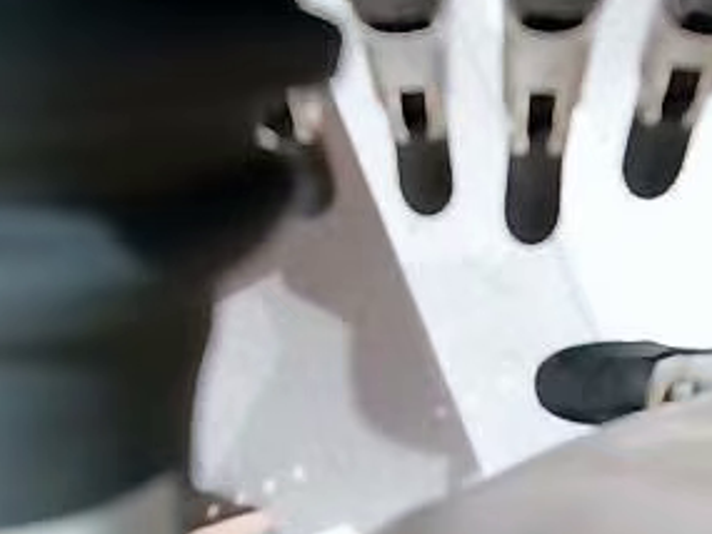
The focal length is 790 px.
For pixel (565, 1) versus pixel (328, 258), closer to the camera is pixel (565, 1).
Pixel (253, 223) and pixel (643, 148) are 5 in apart.
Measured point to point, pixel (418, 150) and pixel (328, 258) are 23 in apart.
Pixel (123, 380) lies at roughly 3 in from the camera.
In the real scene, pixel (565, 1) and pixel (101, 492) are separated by 4 in, point to point.
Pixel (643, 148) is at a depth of 7 in.
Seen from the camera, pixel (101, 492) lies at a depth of 3 in.
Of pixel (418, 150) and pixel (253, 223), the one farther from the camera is pixel (418, 150).
